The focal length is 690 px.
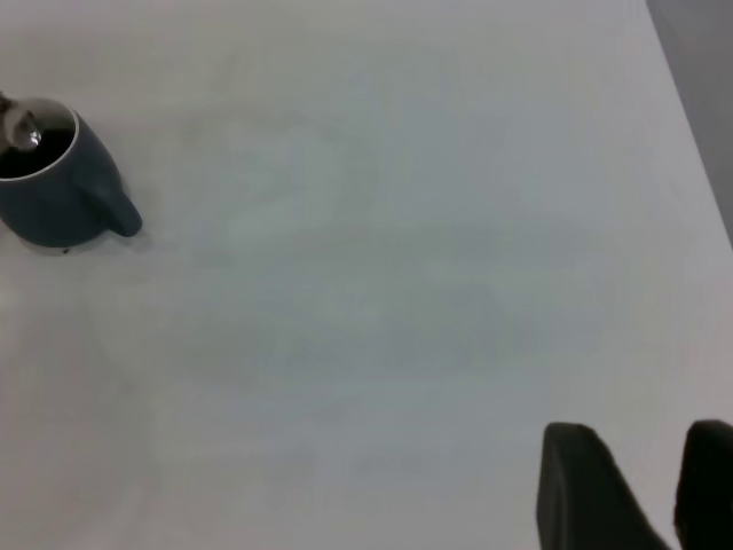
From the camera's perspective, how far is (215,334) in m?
0.51

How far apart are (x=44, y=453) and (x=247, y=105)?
1.079ft

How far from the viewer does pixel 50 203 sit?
1.654 feet

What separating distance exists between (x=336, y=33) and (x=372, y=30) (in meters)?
0.04

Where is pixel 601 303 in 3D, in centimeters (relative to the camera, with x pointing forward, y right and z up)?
(52.5, 18.1, -1.7)

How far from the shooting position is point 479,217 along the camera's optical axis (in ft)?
1.85

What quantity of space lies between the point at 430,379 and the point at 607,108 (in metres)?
0.30

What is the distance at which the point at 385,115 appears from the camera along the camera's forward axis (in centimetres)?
61.4

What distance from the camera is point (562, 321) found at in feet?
1.70

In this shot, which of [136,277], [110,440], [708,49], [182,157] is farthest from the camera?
[708,49]

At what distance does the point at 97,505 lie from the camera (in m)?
0.45

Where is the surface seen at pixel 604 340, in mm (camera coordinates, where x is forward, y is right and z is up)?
(510, 177, -44)

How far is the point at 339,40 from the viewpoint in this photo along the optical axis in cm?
65.8

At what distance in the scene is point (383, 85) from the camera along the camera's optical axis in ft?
2.07

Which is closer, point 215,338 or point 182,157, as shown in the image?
point 215,338

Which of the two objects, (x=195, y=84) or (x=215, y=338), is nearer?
(x=215, y=338)

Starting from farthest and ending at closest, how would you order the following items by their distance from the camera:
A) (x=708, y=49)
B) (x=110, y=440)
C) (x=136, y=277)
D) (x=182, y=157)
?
(x=708, y=49)
(x=182, y=157)
(x=136, y=277)
(x=110, y=440)

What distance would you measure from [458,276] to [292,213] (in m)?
0.14

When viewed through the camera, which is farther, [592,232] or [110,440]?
[592,232]

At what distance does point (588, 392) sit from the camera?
49.1 centimetres

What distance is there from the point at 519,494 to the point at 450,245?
7.62 inches

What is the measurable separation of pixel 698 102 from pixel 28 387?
0.72 meters

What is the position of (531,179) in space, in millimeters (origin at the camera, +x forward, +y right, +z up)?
(581, 143, 85)
